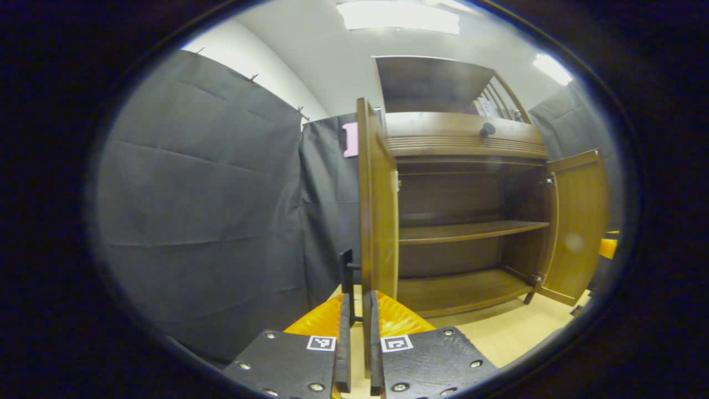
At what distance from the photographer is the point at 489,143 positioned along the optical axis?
1.296 ft

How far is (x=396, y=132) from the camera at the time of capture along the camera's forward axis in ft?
1.524

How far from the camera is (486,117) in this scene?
39.9cm

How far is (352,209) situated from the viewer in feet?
3.999
